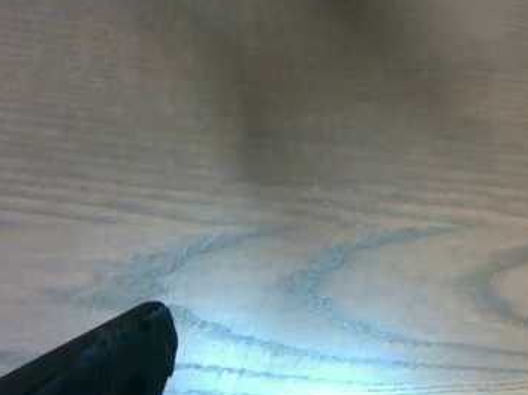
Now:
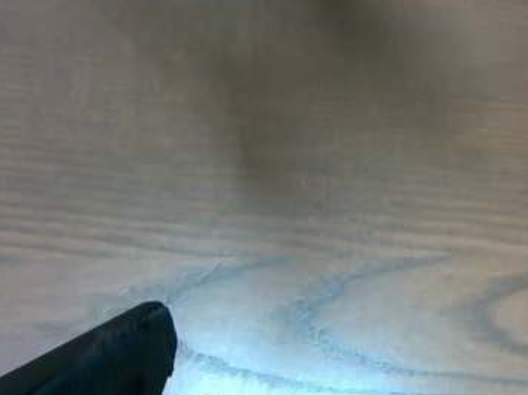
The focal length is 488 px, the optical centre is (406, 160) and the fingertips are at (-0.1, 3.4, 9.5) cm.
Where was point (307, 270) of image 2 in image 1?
[311, 239]
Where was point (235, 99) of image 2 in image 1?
[238, 67]
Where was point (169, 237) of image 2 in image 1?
[173, 204]
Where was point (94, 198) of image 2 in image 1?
[98, 164]
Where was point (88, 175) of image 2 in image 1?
[92, 141]
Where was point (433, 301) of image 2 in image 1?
[437, 272]
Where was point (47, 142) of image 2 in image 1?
[49, 108]
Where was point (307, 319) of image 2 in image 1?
[311, 288]
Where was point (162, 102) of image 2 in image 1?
[165, 69]
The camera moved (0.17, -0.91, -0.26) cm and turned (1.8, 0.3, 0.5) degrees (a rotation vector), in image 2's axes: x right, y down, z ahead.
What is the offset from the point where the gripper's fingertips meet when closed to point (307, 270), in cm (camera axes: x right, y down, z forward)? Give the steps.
Match in image 1: (311, 239)
Lens distortion: small
With the camera's turn undone = (311, 239) rotated by (-1.8, -0.3, -0.5) degrees = (309, 256)
Shift in y = 256 - 270 = -14 px
Pixels from centre = 256 - 160 = 96 px
Depth = (focal length · move down - pixels from centre · move ahead) / shift = (488 · (-0.91) - 96 · (-0.26)) / (-14) = (-444.08 - (-24.96)) / (-14) = -419.12 / (-14) = 29.9 cm
Right of the camera = (x - centre x) · depth / focal length = (307 - 406) · 29.9 / 488 = -6.1 cm
Down from the camera = (y - centre y) · depth / focal length = (270 - 160) · 29.9 / 488 = 6.7 cm
From the fingertips = (right, down, depth) - fingertips = (-6.1, 6.7, 29.9) - (-0.1, 3.4, 9.5) = (-6.0, 3.3, 20.4) cm
Between the fingers? no
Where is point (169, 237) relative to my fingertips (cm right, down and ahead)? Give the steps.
Match in image 1: (173, 204)
Lens distortion: small
With the camera's turn undone = (173, 204) rotated by (-1.8, -0.3, -0.5) degrees = (170, 222)
Shift in y = 222 - 237 = -15 px
Pixels from centre = 222 - 160 = 62 px
Depth = (focal length · move down - pixels from centre · move ahead) / shift = (488 · (-0.91) - 62 · (-0.26)) / (-15) = (-444.08 - (-16.12)) / (-15) = -427.96 / (-15) = 28.5 cm
Right of the camera ≈ -14.0 cm
Down from the camera ≈ 4.5 cm
From the fingertips = (right, down, depth) - fingertips = (-14.0, 4.5, 28.5) - (-0.1, 3.4, 9.5) = (-13.9, 1.1, 19.0) cm
Between the fingers? no
